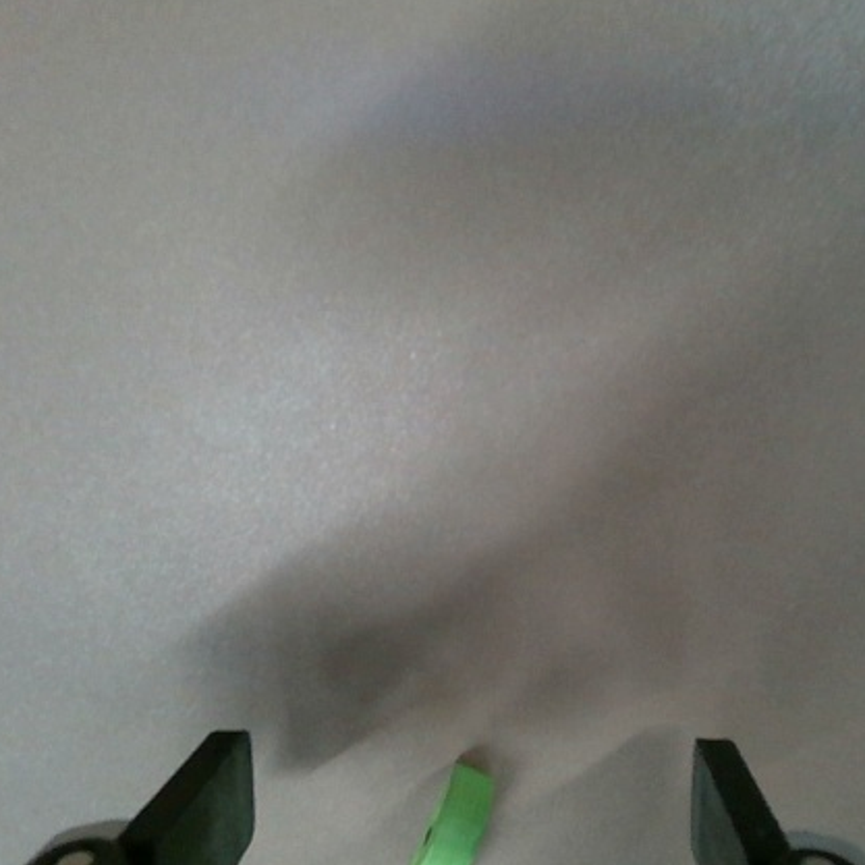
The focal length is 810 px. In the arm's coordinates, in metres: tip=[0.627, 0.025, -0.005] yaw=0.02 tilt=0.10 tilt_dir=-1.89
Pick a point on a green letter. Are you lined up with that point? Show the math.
Green letter: at (444, 859)
Going straight down, the gripper lands at: (472, 781)
Error right in the picture ~ -0.003 m
Error up in the picture ~ -0.003 m
Picture right, in the arm's axes = (cos(yaw), sin(yaw)) = (cos(0.02), sin(0.02)) = (1.000, 0.020)
Picture up, in the arm's axes = (-sin(yaw), cos(yaw)) = (-0.020, 1.000)
Move = error right * picture right + error up * picture up = -0.003 * (1.000, 0.020) + (-0.003) * (-0.020, 1.000) = (-0.003, -0.003) m
Target = tip + move = (0.627, 0.025) + (-0.003, -0.003) = (0.624, 0.022) m
Length of the move = sqrt((-0.003)**2 + (-0.003)**2) = 0.004 m
Lined up (within 0.02 m)? 0.004 < 0.02, so yes
